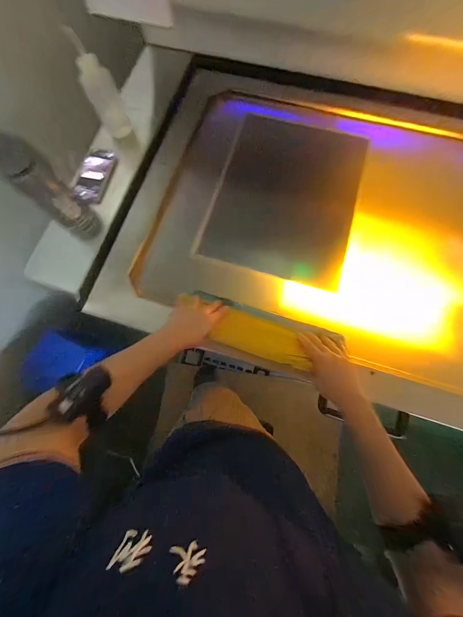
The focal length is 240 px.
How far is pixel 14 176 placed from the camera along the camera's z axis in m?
0.46

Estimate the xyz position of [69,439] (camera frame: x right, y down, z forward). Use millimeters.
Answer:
(-196, 158, 294)

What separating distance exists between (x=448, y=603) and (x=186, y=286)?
0.72 metres

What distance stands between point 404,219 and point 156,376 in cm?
129.1

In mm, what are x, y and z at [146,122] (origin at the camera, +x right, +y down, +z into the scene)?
(-306, -669, 877)

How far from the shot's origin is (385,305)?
4.404ft

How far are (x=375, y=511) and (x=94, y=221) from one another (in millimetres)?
869

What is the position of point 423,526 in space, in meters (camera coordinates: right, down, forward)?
(0.258, 0.293, 0.328)

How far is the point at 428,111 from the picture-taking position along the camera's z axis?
0.92 metres

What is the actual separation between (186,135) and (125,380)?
767mm

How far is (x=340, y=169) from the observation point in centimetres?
82.8

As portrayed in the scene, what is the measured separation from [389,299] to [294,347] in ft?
3.50

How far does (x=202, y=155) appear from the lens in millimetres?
774

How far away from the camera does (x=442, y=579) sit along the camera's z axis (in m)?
0.30

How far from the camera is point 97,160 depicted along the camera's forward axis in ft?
2.21

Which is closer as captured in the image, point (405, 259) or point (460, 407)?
point (460, 407)

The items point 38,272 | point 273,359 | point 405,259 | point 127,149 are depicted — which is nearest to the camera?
point 273,359

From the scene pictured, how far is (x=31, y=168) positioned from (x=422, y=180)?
4.392ft

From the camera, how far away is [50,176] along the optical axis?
1.683 feet

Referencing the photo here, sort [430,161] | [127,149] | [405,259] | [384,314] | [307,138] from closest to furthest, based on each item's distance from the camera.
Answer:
[127,149], [307,138], [430,161], [405,259], [384,314]

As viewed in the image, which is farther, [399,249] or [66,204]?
[399,249]

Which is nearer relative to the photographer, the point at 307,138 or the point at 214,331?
the point at 214,331

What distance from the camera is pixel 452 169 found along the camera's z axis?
35.73 inches
